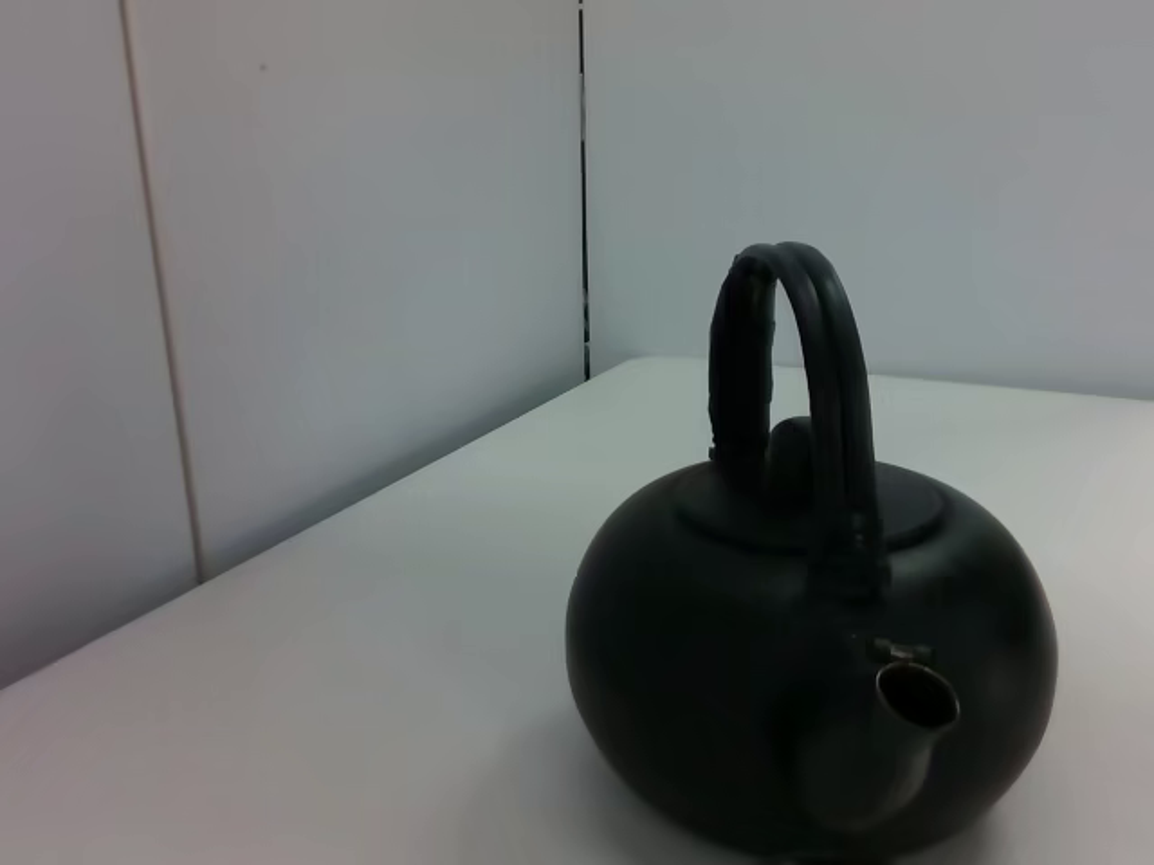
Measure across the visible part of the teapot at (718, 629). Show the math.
Actual size: about 12.0 cm
Edge pixels: (584, 720), (940, 481)
Apparent size = sqrt((940 - 584)^2 + (720 - 481)^2) = 429 px
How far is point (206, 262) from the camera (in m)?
0.481
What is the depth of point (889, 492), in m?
0.296
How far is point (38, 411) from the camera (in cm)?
41.8
